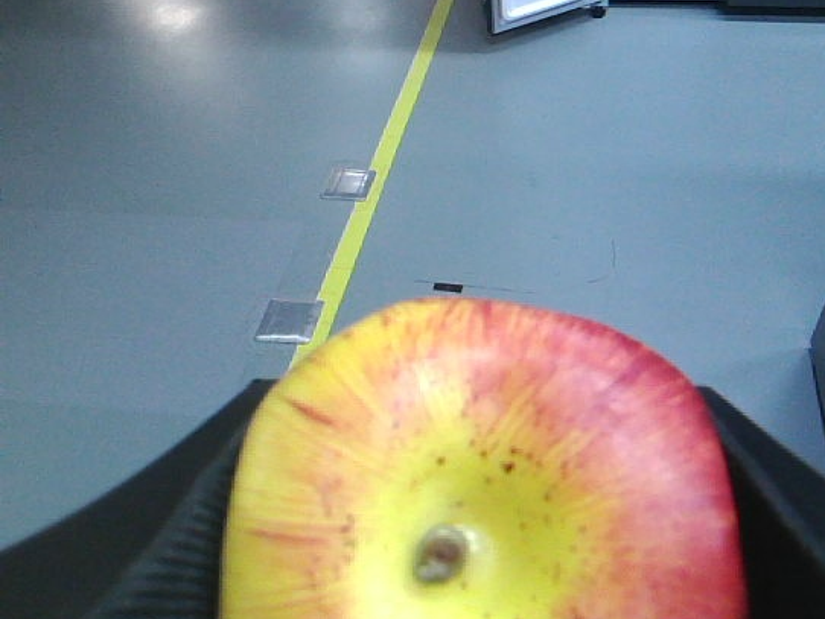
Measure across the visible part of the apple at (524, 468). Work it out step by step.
True span ≈ 5.9 cm
Opposite edges: (238, 468), (725, 468)
Span in the image = 725 - 238 = 487 px
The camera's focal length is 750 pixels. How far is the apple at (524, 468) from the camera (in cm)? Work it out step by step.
Distance = focal length · true span / span in the image = 750 · 5.9 / 487 = 9.1 cm
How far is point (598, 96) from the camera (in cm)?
211.8
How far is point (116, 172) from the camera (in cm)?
201.6
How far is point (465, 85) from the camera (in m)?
2.202
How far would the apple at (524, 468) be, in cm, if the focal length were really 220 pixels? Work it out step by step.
Distance = focal length · true span / span in the image = 220 · 5.9 / 487 = 2.7 cm
